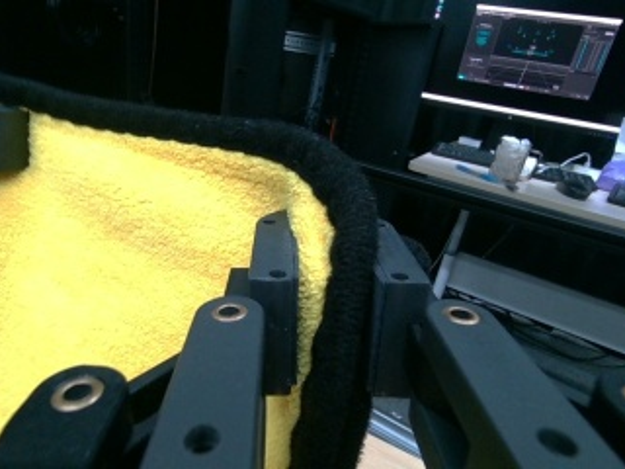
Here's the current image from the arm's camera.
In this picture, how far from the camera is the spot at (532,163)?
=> 114.1 centimetres.
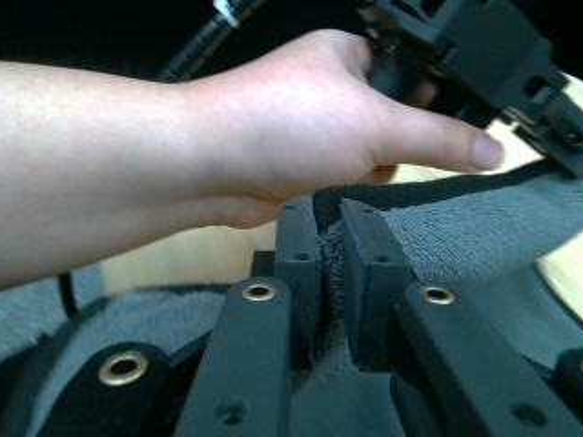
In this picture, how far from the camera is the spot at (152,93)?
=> 14.6 centimetres.
